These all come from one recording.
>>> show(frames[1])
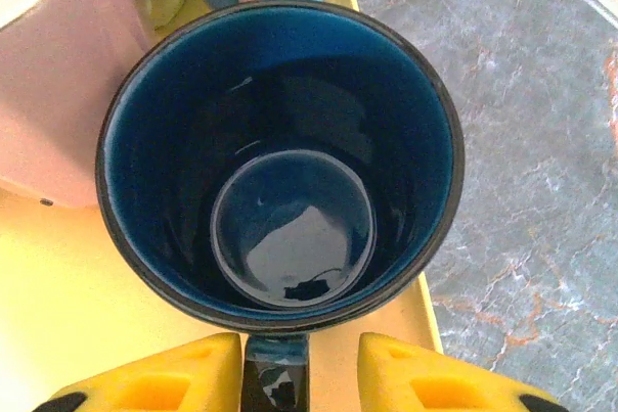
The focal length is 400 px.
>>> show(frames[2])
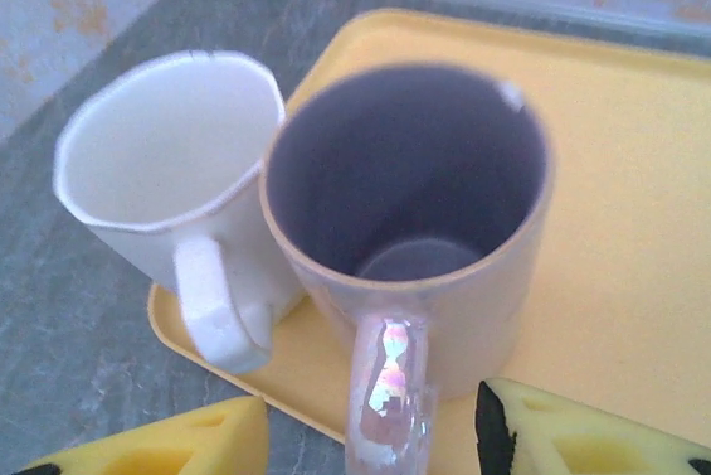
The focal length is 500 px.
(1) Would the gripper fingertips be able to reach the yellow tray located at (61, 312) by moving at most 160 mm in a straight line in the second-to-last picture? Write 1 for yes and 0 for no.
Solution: 1
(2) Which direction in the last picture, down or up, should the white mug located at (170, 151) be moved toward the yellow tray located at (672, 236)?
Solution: down
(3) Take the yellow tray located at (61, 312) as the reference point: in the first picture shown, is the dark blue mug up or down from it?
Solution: up
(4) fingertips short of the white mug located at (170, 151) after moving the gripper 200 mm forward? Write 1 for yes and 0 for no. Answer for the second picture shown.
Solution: 0
